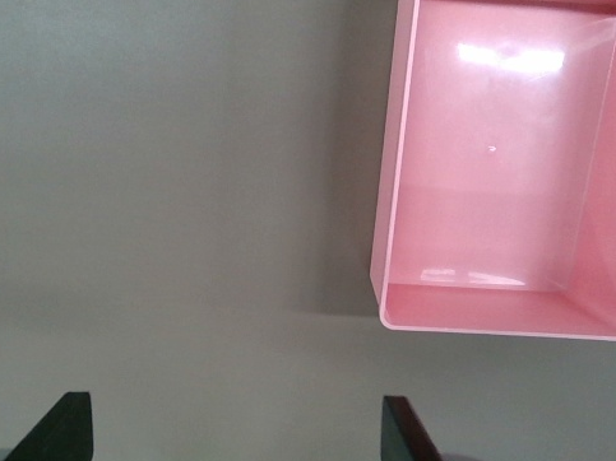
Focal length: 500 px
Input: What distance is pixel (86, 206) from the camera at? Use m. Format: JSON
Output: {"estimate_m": 0.512}
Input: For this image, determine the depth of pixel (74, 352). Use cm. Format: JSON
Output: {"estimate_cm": 54.9}
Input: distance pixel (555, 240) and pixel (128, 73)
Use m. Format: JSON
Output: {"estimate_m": 0.487}
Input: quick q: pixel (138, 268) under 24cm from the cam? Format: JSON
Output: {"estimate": false}
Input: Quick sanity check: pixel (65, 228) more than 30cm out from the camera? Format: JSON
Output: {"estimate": true}
